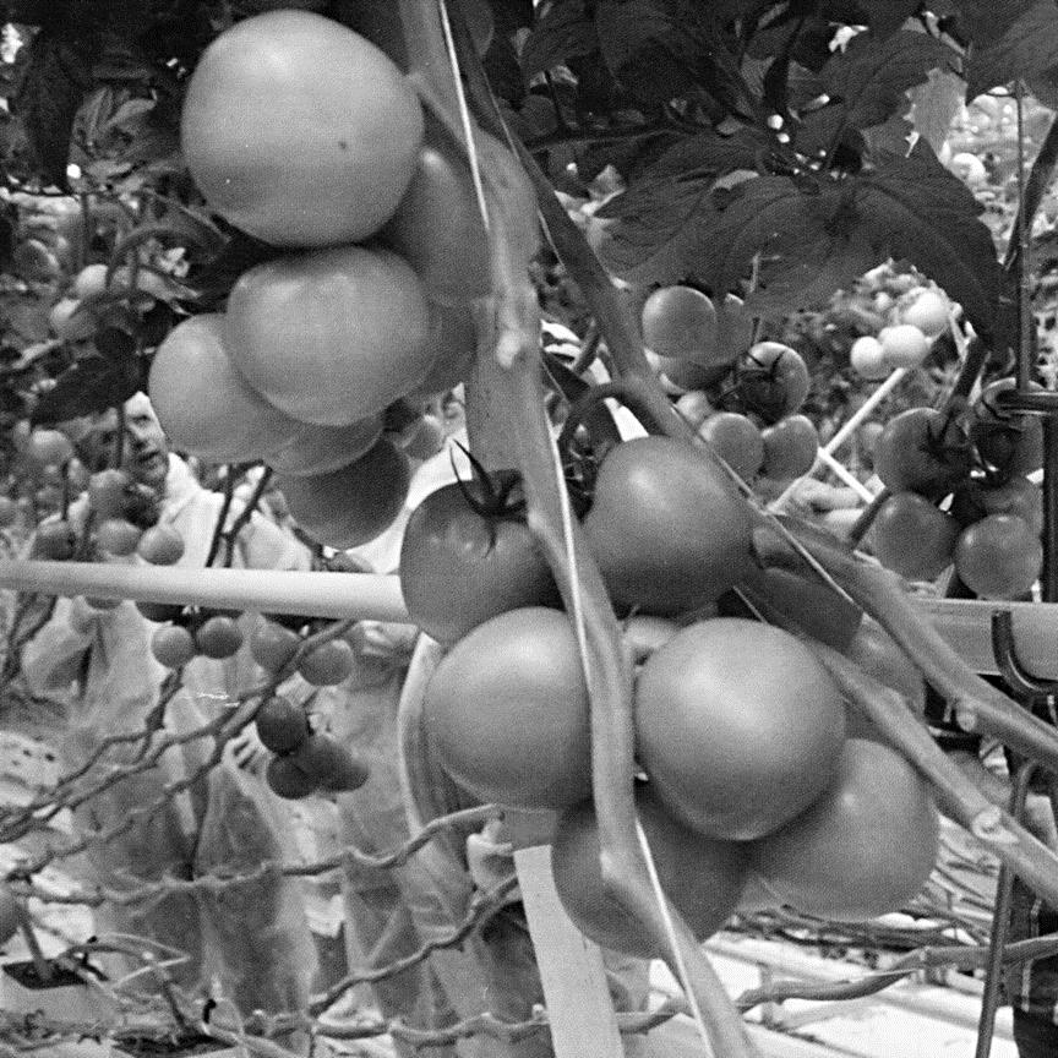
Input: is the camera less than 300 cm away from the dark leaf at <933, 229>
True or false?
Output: true
